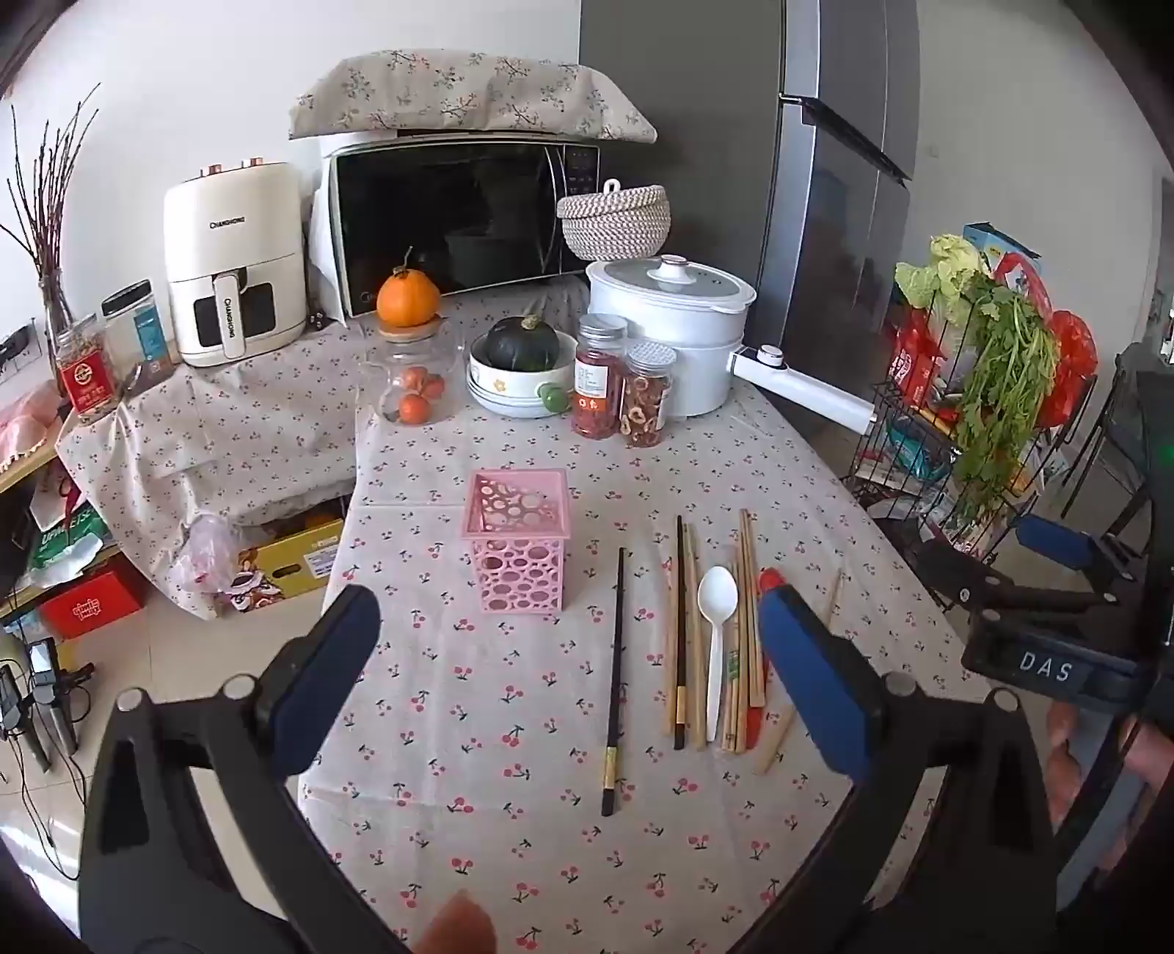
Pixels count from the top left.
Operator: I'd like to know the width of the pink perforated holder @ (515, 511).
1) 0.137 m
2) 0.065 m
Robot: 2) 0.065 m
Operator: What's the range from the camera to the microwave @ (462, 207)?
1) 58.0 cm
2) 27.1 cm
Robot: 1) 58.0 cm
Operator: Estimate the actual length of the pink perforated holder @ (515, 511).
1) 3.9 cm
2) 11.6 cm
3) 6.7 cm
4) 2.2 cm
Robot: 2) 11.6 cm
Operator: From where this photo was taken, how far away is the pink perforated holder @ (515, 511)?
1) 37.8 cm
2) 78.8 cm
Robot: 1) 37.8 cm
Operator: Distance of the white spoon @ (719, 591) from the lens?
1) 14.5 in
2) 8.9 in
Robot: 1) 14.5 in
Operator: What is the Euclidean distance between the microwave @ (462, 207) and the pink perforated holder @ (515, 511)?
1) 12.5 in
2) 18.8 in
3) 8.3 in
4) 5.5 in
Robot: 2) 18.8 in
